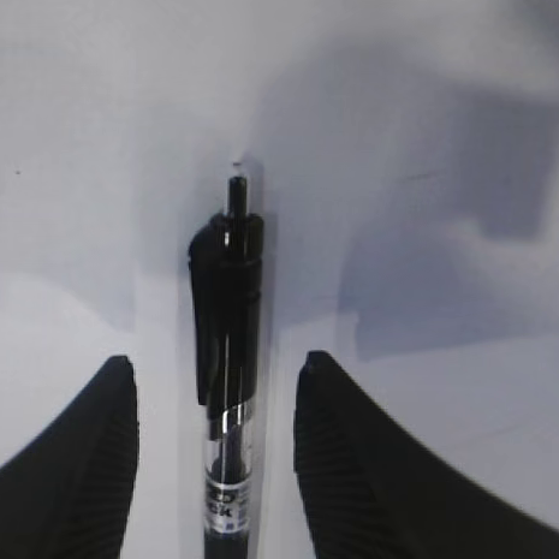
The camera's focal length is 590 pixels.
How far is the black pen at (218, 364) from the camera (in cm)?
13.5
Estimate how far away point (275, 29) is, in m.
0.112
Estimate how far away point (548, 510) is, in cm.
14.4
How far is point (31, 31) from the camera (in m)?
0.119
